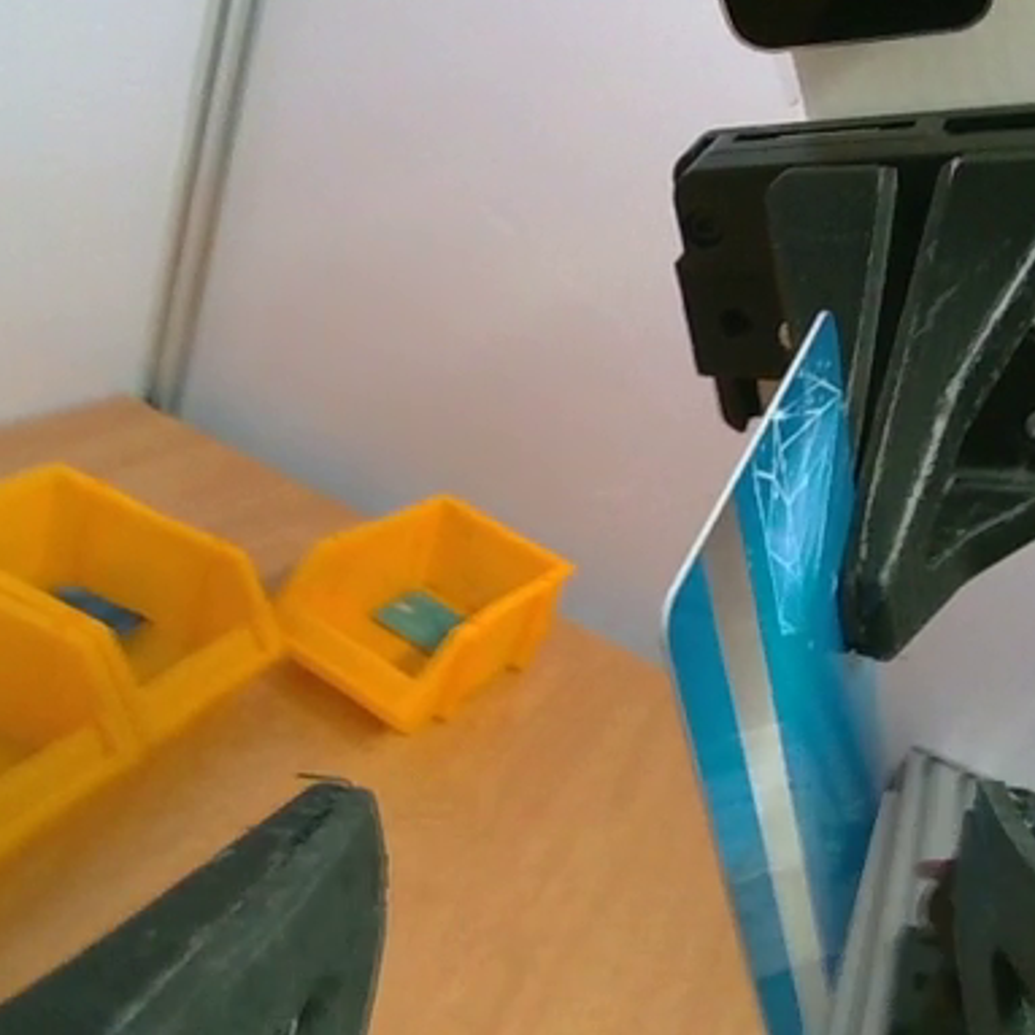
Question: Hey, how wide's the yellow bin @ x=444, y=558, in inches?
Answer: Approx. 6.2 inches.

